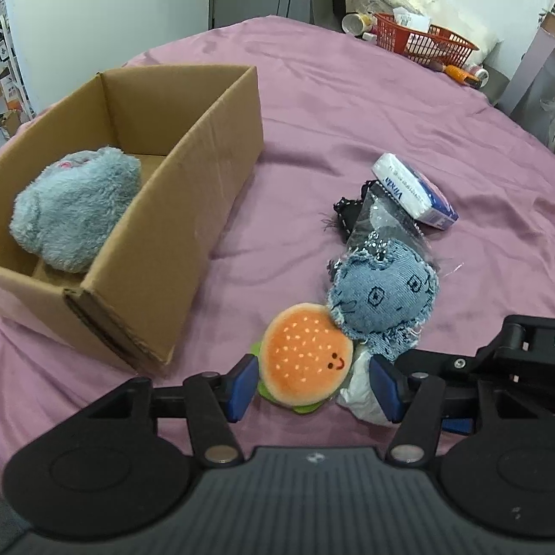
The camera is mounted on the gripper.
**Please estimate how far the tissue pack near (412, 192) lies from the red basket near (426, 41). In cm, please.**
About 48.3 cm apart.

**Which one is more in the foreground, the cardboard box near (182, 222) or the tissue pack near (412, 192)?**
the cardboard box

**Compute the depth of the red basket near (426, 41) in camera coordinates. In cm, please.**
It's 43.4 cm away.

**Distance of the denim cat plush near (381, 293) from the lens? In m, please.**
Roughly 0.157 m from the viewpoint.

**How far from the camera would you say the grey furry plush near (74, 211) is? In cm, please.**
The camera is 14.5 cm from the grey furry plush near (74, 211).

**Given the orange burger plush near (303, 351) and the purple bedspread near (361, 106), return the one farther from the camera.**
The purple bedspread, I'd say.

